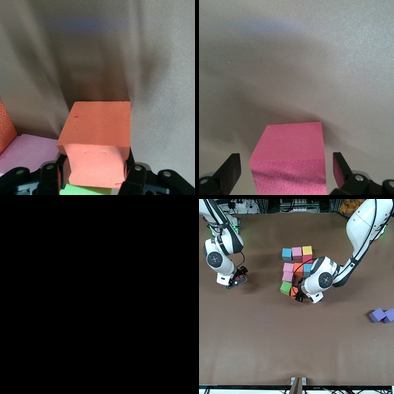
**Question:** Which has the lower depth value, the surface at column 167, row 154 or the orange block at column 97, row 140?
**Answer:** The orange block at column 97, row 140

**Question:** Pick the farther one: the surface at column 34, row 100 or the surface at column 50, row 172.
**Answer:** The surface at column 34, row 100

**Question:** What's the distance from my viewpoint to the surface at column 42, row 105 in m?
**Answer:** 0.192 m

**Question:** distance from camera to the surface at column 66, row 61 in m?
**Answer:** 0.154 m

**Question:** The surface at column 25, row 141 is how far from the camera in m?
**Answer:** 0.218 m

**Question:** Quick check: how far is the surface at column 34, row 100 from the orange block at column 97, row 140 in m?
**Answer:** 0.105 m

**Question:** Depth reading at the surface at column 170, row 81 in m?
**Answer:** 0.141 m

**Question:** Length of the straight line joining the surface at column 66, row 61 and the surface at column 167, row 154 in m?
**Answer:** 0.162 m

